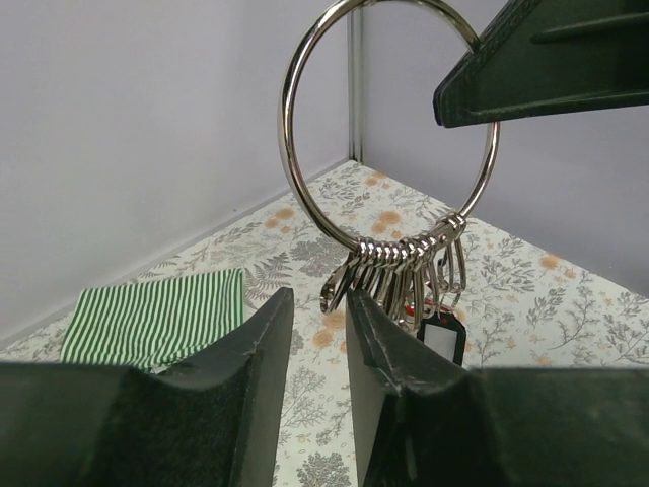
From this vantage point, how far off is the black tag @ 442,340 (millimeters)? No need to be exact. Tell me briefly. Around 177 millimeters.
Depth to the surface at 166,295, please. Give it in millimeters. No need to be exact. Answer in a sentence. It's about 670 millimeters away.
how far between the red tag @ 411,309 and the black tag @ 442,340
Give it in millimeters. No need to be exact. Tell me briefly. 35 millimeters
